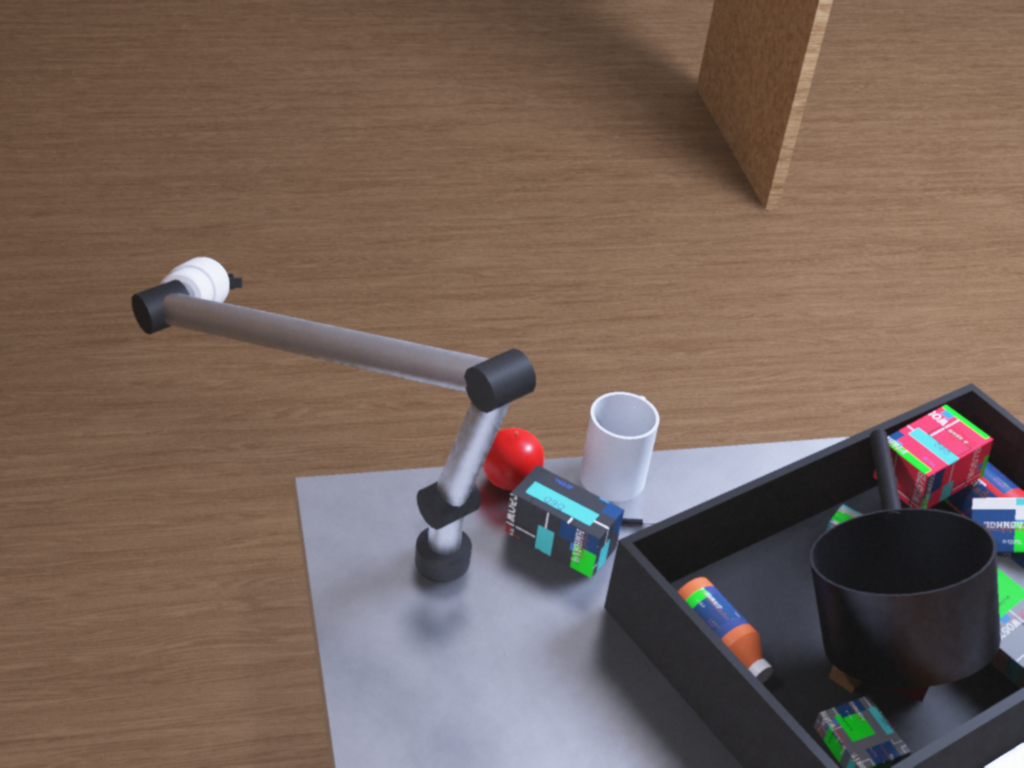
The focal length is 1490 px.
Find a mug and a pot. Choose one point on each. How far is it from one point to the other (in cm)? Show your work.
Mug: pixel (615, 455), depth ~ 188.6 cm
Pot: pixel (906, 564), depth ~ 175.2 cm
Gap across the image ~ 35.4 cm
Depth gap = 188.6 - 175.2 = 13.4 cm
Total distance = sqrt(gap across the image**2 + depth gap**2) = sqrt(35.4**2 + 13.4**2) = 37.9 cm
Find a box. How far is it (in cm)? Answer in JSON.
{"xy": [861, 735], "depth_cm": 166.0}
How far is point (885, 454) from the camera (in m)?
1.828
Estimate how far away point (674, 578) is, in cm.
183.6
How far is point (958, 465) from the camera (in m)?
1.867
